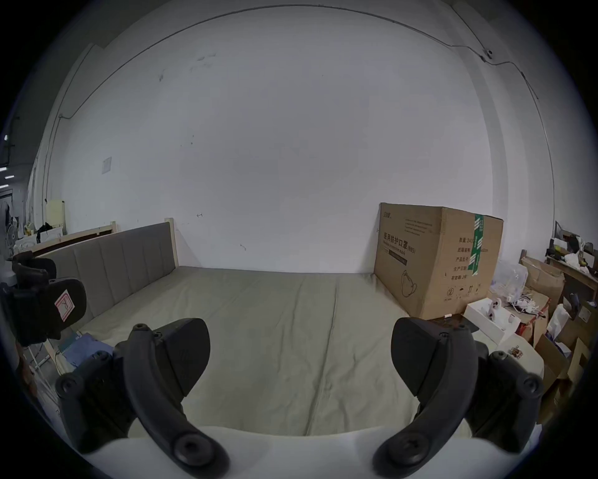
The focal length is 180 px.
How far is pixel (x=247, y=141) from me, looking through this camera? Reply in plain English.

The camera is separated from pixel (x=247, y=141) by 102.4 cm.

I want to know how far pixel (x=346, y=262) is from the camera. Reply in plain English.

From where the picture was taken, pixel (x=346, y=262) is about 118.1 cm away.

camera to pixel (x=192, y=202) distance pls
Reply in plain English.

The z-distance from the camera to pixel (x=192, y=202) is 111.4 cm.

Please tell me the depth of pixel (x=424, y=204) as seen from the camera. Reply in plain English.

The depth of pixel (x=424, y=204) is 107.1 cm.

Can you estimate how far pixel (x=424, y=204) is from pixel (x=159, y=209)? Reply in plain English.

The actual distance between pixel (x=159, y=209) and pixel (x=424, y=204) is close to 204.3 cm.

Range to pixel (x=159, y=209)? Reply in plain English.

Relative to the camera, pixel (x=159, y=209) sits at a depth of 112.5 cm.

